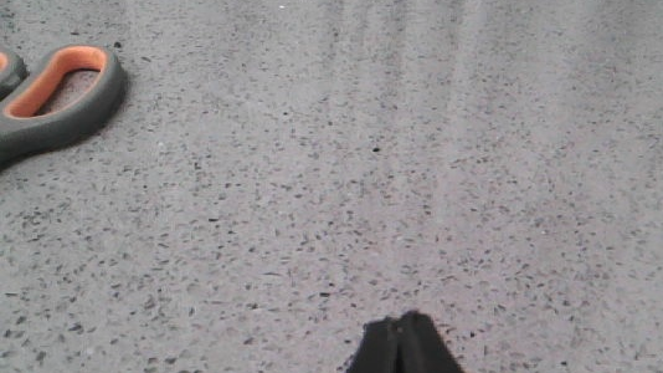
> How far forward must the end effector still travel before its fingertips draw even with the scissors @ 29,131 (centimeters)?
11.4cm.
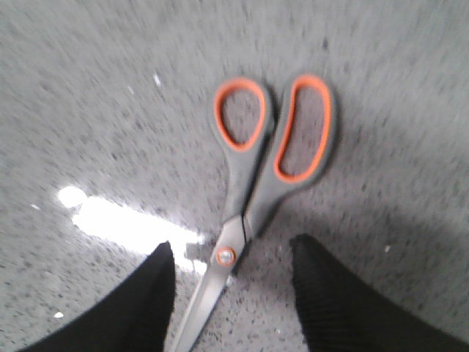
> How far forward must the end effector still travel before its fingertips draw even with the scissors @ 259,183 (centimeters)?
9.4cm.
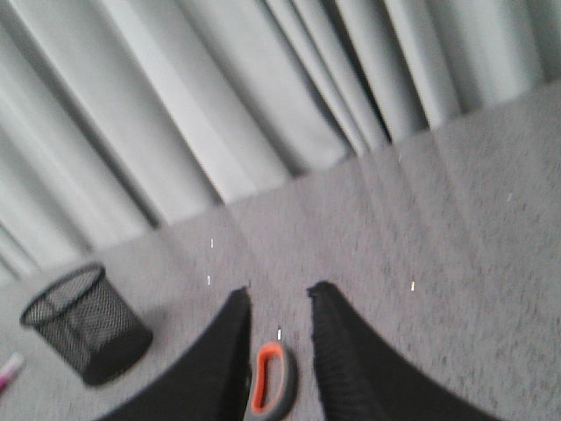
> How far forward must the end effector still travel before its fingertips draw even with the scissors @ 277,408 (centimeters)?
13.3cm.
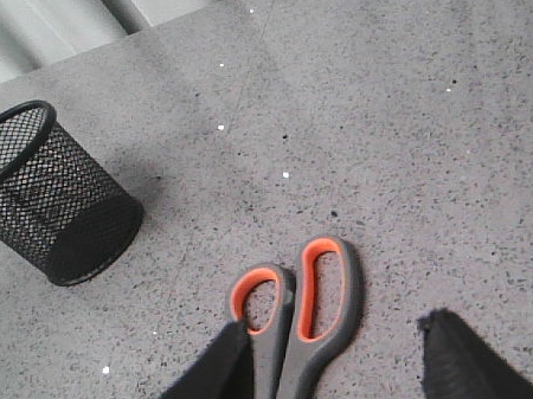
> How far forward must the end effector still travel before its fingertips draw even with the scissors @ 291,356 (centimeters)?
13.5cm.
